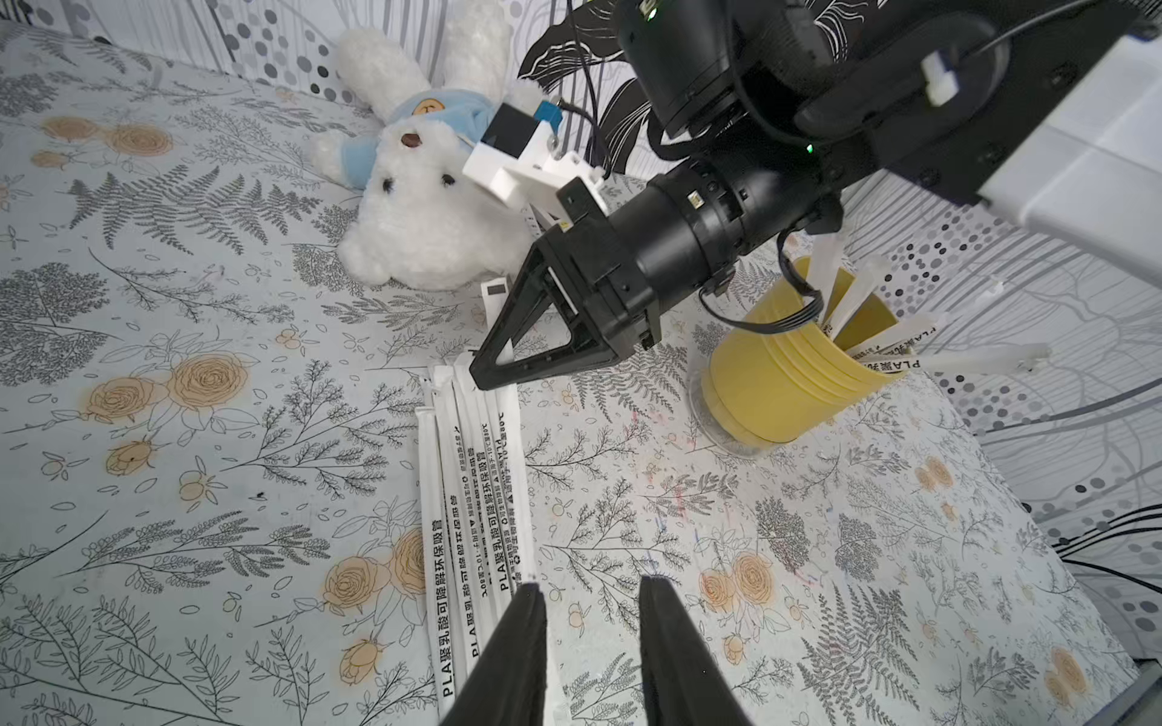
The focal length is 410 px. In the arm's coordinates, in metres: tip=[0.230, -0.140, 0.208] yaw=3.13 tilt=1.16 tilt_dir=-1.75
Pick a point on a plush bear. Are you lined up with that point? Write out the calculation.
Plush bear: at (433, 233)
Spot straight below the gripper: (466, 660)
Error right in the picture ≈ -0.080 m
Error up in the picture ≈ 0.248 m
Picture right, in the arm's axes = (cos(yaw), sin(yaw)) = (cos(3.13), sin(3.13)) = (-1.000, 0.012)
Picture up, in the arm's axes = (-sin(yaw), cos(yaw)) = (-0.012, -1.000)
Move = error right * picture right + error up * picture up = -0.080 * (-1.000, 0.012) + 0.248 * (-0.012, -1.000) = (0.077, -0.249) m
Goal = tip + move = (0.230, -0.140) + (0.077, -0.249) = (0.307, -0.389) m
Distance to move = sqrt(0.077^2 + (-0.249)^2) = 0.261 m
Lined up (within 0.02 m)? 0.261 >= 0.02, so no
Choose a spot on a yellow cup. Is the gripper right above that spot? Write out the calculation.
Yellow cup: at (776, 382)
Spot straight below the gripper: (466, 660)
Error right in the picture ≈ 0.187 m
Error up in the picture ≈ 0.163 m
Picture right, in the arm's axes = (cos(yaw), sin(yaw)) = (cos(3.13), sin(3.13)) = (-1.000, 0.012)
Picture up, in the arm's axes = (-sin(yaw), cos(yaw)) = (-0.012, -1.000)
Move = error right * picture right + error up * picture up = 0.187 * (-1.000, 0.012) + 0.163 * (-0.012, -1.000) = (-0.189, -0.161) m
Goal = tip + move = (0.230, -0.140) + (-0.189, -0.161) = (0.041, -0.301) m
Distance to move = sqrt((-0.189)^2 + (-0.161)^2) = 0.248 m
Lined up (within 0.02 m)? 0.248 >= 0.02, so no
